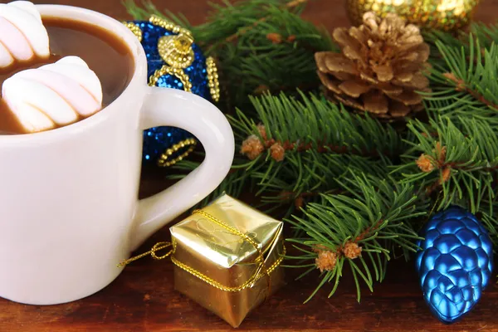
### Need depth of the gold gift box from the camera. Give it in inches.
Roughly 15.3in.

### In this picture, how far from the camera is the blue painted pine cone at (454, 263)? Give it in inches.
The camera is 15.3in from the blue painted pine cone at (454, 263).

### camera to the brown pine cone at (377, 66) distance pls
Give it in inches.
It's 17.4in away.

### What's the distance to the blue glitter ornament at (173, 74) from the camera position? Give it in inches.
17.5in from the camera.

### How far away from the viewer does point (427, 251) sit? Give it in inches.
Approximately 15.6in.

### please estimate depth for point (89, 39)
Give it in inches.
Depth: 15.7in.

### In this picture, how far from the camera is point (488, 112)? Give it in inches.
17.1in, roughly.

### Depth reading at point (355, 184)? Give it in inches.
Around 16.3in.

